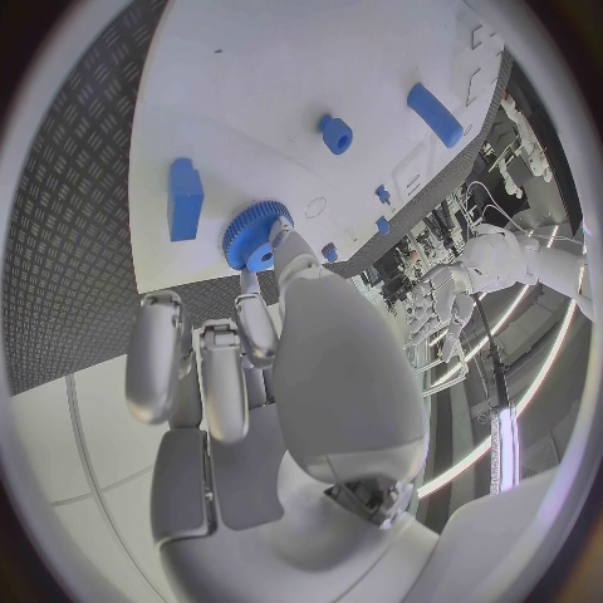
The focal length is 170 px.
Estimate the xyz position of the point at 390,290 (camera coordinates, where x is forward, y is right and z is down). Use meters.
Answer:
(1.757, 1.072, -0.097)

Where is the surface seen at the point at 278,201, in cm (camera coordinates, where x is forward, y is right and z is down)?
(12.0, -1.3, -6.1)

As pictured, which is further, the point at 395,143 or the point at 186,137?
the point at 395,143

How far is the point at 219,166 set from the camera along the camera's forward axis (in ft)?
0.24

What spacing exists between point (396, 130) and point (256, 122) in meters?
0.12

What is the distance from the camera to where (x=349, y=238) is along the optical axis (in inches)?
10.87

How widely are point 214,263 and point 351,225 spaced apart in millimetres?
192

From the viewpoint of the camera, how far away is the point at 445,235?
59.4 cm

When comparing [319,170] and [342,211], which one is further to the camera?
[342,211]

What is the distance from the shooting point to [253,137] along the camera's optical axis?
2.70 inches

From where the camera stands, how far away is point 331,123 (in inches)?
2.59

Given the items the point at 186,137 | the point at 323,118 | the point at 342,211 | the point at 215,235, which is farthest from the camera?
the point at 342,211

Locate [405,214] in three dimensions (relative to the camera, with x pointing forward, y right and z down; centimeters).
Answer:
(35.1, 27.3, -17.5)

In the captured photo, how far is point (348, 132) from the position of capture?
6.4 centimetres

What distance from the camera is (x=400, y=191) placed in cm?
21.0

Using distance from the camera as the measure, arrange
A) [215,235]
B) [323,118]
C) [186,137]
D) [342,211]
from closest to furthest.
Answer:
1. [186,137]
2. [323,118]
3. [215,235]
4. [342,211]

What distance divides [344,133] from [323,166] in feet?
0.17

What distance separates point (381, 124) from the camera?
0.09 m

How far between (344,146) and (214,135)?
0.06 meters

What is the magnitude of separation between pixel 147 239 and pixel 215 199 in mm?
48

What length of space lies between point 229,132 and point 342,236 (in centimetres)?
21.9

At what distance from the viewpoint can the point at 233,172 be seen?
80 millimetres

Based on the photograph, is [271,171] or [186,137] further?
[271,171]
